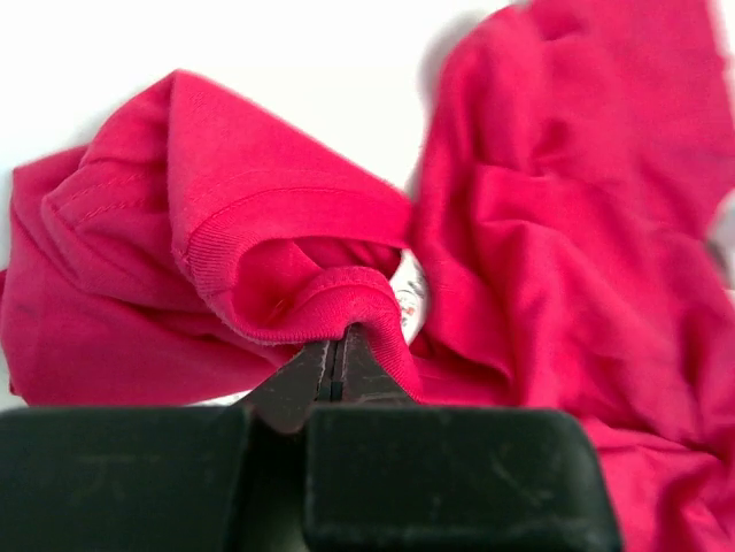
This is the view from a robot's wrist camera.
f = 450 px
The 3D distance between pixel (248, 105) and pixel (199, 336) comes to 3.2 inches.
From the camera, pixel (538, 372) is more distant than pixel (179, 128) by 1.1 inches.
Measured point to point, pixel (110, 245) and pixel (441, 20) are 6.2 inches apart.
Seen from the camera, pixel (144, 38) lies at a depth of 6.0 inches.
